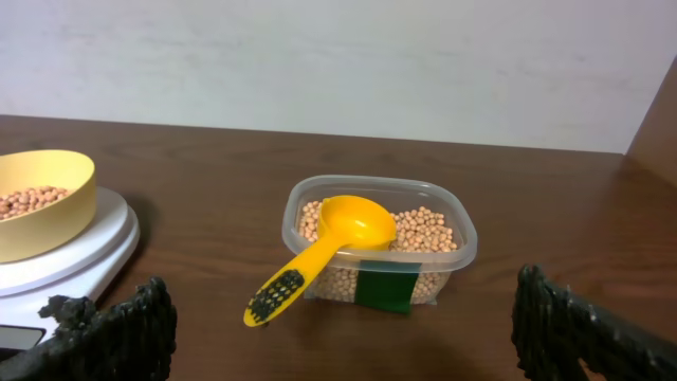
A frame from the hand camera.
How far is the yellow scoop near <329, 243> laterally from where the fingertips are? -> left: 0.2 inches
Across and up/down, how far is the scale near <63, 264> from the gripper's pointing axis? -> left: 8.5 inches; down: 3.7 inches
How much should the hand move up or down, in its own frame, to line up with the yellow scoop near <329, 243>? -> down: 2.7 inches
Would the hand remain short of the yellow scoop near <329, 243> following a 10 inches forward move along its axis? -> no
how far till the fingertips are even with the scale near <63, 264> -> 5.8 inches
